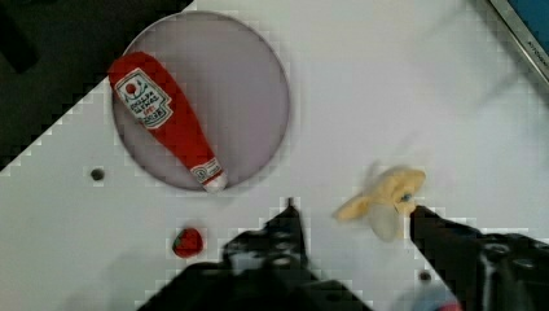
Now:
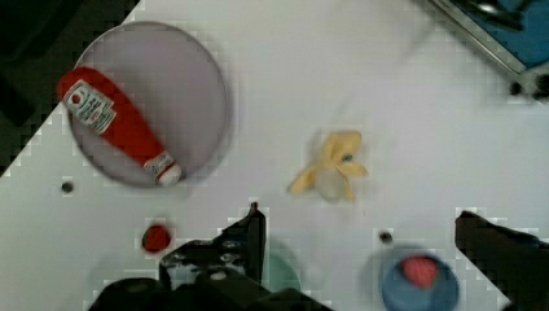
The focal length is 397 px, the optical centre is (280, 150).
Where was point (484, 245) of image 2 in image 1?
on the gripper
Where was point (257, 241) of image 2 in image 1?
on the gripper
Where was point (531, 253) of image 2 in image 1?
on the gripper
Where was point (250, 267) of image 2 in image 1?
on the gripper
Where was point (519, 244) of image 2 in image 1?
on the gripper
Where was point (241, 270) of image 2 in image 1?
on the gripper
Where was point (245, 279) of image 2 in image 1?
on the gripper
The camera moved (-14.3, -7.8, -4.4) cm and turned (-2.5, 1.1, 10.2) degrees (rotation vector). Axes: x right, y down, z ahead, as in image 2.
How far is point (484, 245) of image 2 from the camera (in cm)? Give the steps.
In image 1: it moves with the camera, so can't triangulate
Depth ≈ 14.6 cm
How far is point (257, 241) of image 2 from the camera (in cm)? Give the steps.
In image 1: it moves with the camera, so can't triangulate
Depth ≈ 12.8 cm
